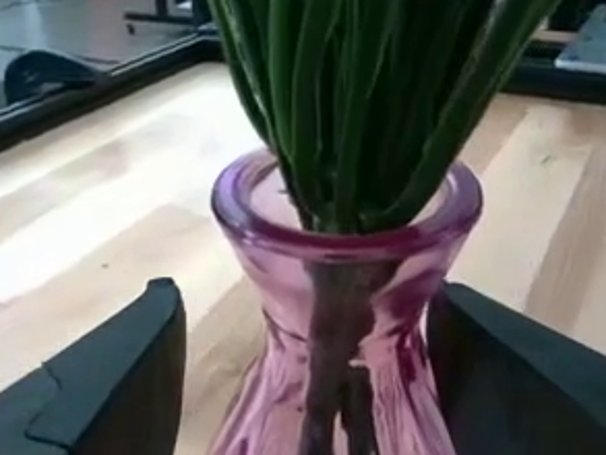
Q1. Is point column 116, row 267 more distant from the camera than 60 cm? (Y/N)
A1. N

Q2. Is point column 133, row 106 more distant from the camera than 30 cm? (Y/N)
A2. Y

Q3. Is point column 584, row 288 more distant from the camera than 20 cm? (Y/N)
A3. Y

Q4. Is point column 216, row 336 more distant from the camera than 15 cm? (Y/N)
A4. Y

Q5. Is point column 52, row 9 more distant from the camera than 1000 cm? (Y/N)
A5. N

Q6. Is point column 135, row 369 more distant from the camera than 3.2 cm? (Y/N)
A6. Y

